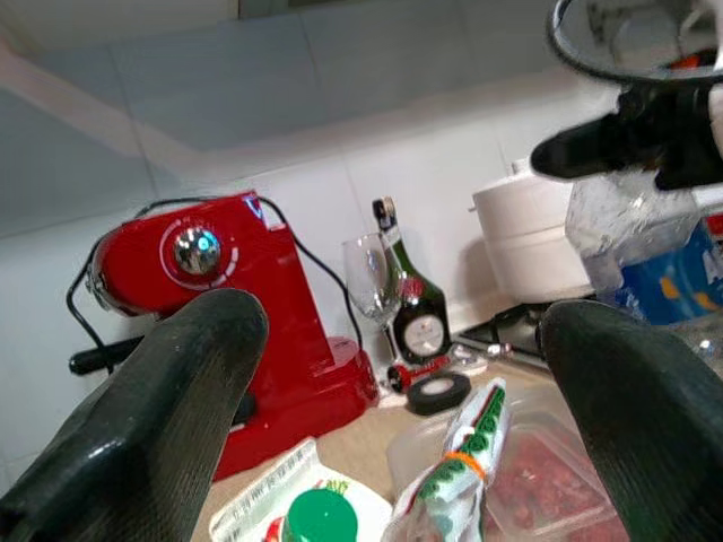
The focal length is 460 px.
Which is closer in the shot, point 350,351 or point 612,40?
point 350,351

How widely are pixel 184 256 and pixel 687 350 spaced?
45.9 centimetres

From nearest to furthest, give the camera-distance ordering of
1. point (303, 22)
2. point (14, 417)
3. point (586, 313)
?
point (586, 313), point (14, 417), point (303, 22)

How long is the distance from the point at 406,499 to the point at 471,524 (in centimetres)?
2.9

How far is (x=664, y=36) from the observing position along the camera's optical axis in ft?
3.03

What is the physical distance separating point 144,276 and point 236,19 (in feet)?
1.54

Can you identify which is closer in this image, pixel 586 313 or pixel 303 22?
pixel 586 313

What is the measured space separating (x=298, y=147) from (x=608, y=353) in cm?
71.1

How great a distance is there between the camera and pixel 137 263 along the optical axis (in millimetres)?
460

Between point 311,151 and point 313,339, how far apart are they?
0.35 m

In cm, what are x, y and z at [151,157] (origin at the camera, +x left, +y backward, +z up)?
(31.4, -67.0, 16.8)

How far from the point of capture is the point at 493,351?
1.888 ft

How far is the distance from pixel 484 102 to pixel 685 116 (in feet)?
2.18

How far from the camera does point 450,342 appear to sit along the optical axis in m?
0.66

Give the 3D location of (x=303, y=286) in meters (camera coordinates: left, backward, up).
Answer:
(0.072, -0.532, -0.017)

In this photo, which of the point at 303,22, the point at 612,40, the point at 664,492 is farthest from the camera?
the point at 612,40

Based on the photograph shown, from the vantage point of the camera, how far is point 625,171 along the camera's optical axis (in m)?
0.25

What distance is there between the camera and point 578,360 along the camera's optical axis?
86 millimetres

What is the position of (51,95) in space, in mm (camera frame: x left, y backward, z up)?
(438, -633, 246)

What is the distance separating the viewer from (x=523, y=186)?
58.3cm

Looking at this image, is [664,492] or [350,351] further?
[350,351]

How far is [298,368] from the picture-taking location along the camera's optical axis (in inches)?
19.83

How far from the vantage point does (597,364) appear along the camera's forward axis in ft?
0.26
